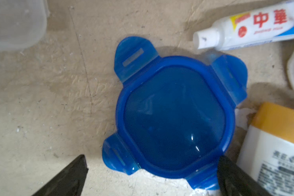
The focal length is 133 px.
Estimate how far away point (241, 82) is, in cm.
9.6
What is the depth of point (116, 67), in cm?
10.3
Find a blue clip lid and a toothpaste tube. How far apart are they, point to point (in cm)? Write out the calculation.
Blue clip lid: at (174, 119), depth ≈ 10.0 cm
Toothpaste tube: at (271, 25), depth ≈ 8.4 cm
Gap across the image ≈ 8.3 cm
Depth gap = 10.0 − 8.4 = 1.6 cm
Total distance = √(gap across the image² + depth gap²) = √(8.3² + 1.6²) = 8.5 cm
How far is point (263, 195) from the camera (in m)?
0.06
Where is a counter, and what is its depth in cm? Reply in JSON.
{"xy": [45, 104], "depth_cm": 11.2}
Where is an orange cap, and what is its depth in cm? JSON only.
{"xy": [283, 135], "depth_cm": 8.3}
